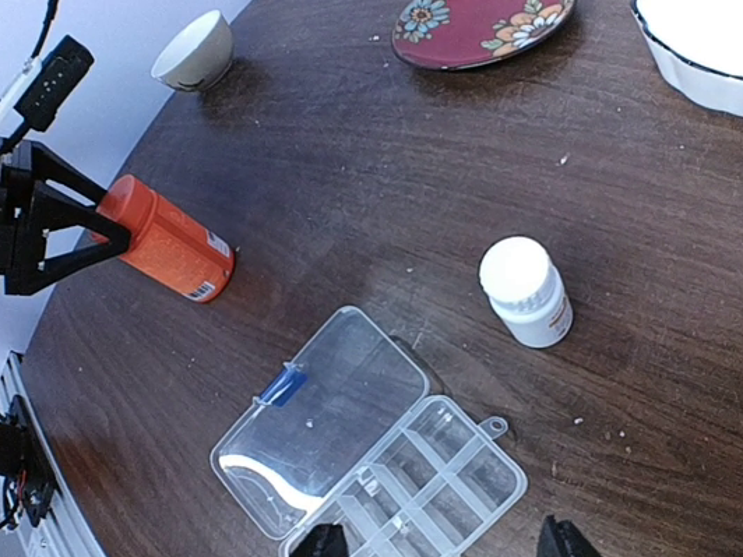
Would a gripper moving from the white bottle at (521, 282) to the orange bottle at (173, 250) need to go rightward in the frame?
no
In a copy of this image mirrored left-to-right, is the orange bottle at (173, 250) to the left or right of the white bottle at (521, 282)?
right
